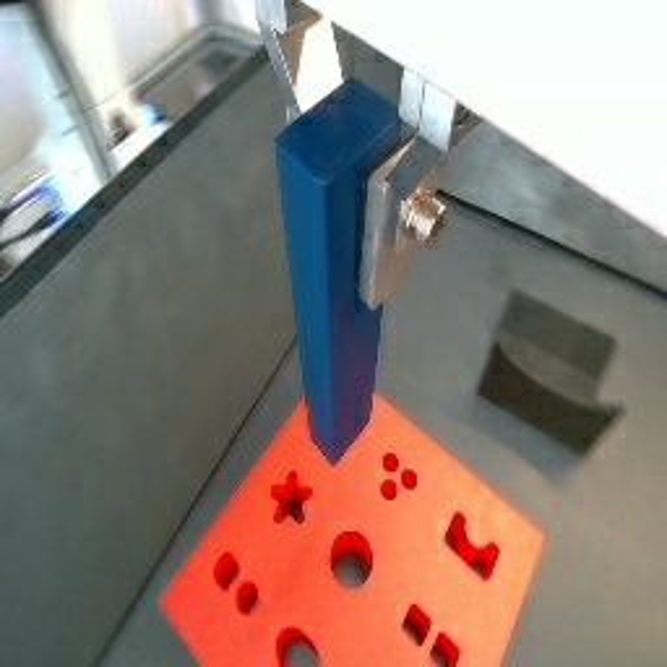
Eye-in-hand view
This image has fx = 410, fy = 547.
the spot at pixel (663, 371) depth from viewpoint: 47.1 cm
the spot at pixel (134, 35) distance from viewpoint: 83.7 cm
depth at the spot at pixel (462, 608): 32.0 cm
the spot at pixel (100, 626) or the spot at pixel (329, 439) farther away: the spot at pixel (100, 626)
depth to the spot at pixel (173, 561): 39.0 cm
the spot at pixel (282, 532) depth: 35.1 cm
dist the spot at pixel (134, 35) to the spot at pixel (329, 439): 90.1 cm
